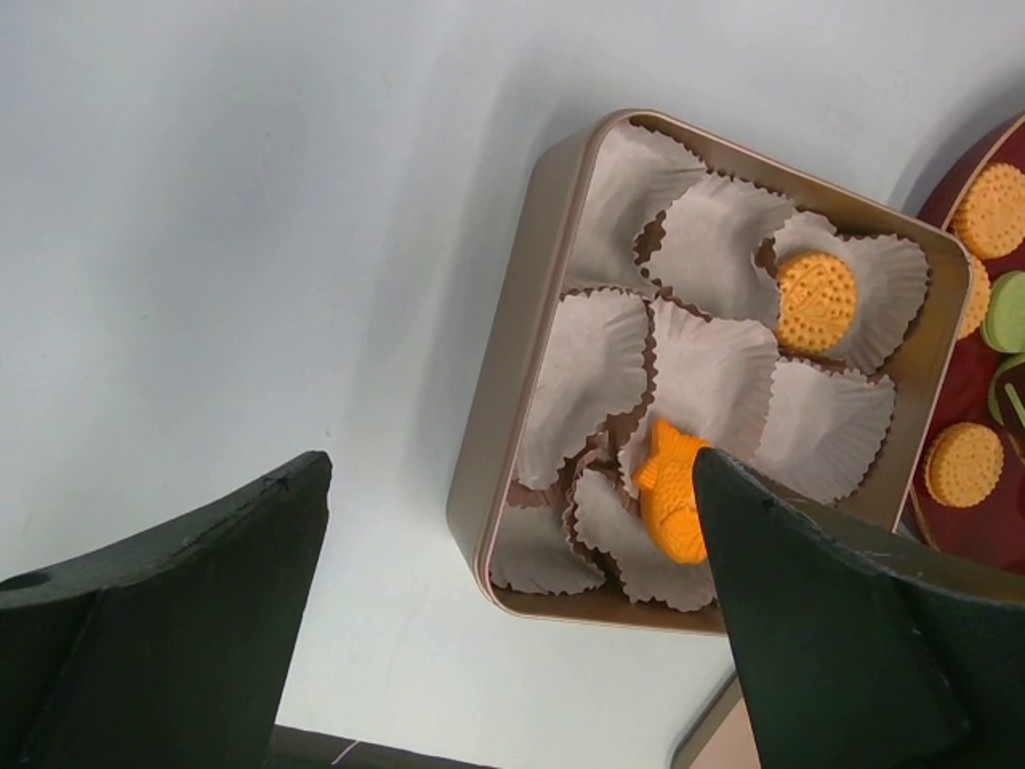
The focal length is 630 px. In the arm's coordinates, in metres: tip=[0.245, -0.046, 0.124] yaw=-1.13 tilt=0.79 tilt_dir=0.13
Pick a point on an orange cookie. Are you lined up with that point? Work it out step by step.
Orange cookie: at (817, 281)
Spot straight below the gripper: (430, 397)
Error right in the picture ≈ 0.178 m
Error up in the picture ≈ 0.047 m
Picture right, in the arm's axes = (cos(yaw), sin(yaw)) = (cos(-1.13), sin(-1.13)) = (0.427, -0.904)
Picture up, in the arm's axes = (-sin(yaw), cos(yaw)) = (0.904, 0.427)
Move = error right × picture right + error up × picture up = 0.178 × (0.427, -0.904) + 0.047 × (0.904, 0.427) = (0.118, -0.141) m
Target = tip + move = (0.245, -0.046) + (0.118, -0.141) = (0.363, -0.187) m
Distance to move = √(0.118² + (-0.141)²) = 0.184 m
Lined up (within 0.02 m)? 0.184 ≥ 0.02, so no
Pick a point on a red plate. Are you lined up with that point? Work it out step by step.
Red plate: at (987, 532)
Spot straight below the gripper: (430, 397)
Error right in the picture ≈ 0.327 m
Error up in the picture ≈ -0.098 m
Picture right, in the arm's axes = (cos(yaw), sin(yaw)) = (cos(-1.13), sin(-1.13)) = (0.427, -0.904)
Picture up, in the arm's axes = (-sin(yaw), cos(yaw)) = (0.904, 0.427)
Move = error right × picture right + error up × picture up = 0.327 × (0.427, -0.904) + (-0.098) × (0.904, 0.427) = (0.051, -0.337) m
Target = tip + move = (0.245, -0.046) + (0.051, -0.337) = (0.296, -0.383) m
Distance to move = √(0.051² + (-0.337)²) = 0.341 m
Lined up (within 0.02 m)? 0.341 ≥ 0.02, so no
